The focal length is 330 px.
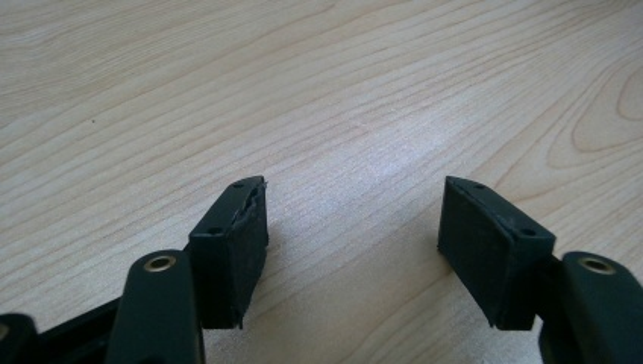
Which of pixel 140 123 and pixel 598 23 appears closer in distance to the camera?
pixel 140 123

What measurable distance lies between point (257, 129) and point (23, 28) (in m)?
0.142

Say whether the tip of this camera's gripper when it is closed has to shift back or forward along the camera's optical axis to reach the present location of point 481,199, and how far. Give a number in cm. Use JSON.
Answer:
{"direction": "back", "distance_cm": 3.5}

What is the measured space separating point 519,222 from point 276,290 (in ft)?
0.224

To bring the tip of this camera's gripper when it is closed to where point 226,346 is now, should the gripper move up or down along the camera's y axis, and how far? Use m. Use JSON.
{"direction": "down", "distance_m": 0.039}

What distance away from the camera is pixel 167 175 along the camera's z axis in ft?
0.399

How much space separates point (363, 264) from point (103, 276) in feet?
0.268

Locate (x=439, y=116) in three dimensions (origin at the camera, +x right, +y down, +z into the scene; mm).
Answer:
(48, -27, 136)

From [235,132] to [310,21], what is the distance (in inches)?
3.06

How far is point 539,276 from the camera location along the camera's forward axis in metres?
0.067

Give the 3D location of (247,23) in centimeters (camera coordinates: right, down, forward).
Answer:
(-3.8, -8.1, 16.8)

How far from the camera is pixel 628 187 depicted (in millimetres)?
118

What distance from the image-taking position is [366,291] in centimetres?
10.0

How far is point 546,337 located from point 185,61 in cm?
16.5

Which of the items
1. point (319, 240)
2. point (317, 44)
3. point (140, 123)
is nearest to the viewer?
point (319, 240)

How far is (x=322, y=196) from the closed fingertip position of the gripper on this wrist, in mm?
10

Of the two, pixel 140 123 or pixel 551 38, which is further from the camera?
pixel 551 38

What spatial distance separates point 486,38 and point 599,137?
0.068 meters

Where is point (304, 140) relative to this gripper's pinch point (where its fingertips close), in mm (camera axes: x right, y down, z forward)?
(-16, -24, 16)

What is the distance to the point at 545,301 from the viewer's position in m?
0.065

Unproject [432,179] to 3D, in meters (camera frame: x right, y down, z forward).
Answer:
(0.041, -0.001, 0.120)

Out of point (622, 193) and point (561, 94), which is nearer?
point (622, 193)

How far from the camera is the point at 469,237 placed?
8.0 cm

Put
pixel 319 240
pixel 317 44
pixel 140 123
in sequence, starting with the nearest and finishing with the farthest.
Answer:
pixel 319 240 → pixel 140 123 → pixel 317 44

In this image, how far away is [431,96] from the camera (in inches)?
5.56

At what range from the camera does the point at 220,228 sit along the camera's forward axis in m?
0.068

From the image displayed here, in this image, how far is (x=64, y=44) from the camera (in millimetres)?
160
